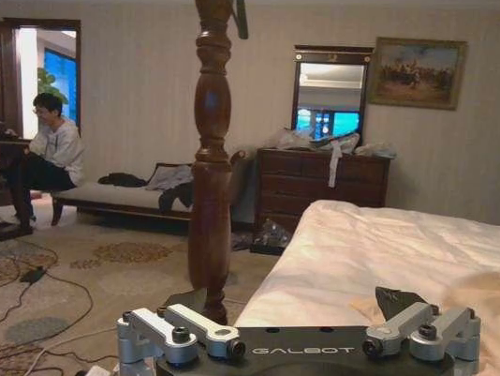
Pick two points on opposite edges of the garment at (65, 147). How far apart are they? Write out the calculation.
Physical span ≈ 35.9 cm
Endpoints: (53, 163), (78, 132)
Apparent span = √((78 - 53)² + (163 - 132)²) = 40 px
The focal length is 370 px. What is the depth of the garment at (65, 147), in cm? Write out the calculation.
Distance = focal length × physical span / apparent span = 370 × 35.9 / 40 = 332.1 cm
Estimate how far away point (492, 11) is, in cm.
337.1
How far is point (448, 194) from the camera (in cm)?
366.6
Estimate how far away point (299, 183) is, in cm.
336.1
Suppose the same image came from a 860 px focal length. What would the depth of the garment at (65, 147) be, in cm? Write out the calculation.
Distance = focal length × physical span / apparent span = 860 × 35.9 / 40 = 771.9 cm
